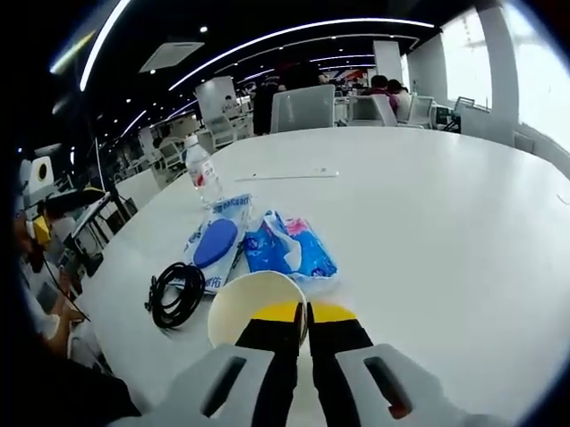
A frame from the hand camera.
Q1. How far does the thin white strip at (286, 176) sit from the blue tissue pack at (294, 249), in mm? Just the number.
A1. 329

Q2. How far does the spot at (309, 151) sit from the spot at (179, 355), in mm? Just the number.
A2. 650

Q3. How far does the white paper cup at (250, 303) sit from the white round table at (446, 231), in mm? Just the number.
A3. 293

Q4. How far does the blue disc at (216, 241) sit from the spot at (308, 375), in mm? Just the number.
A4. 251

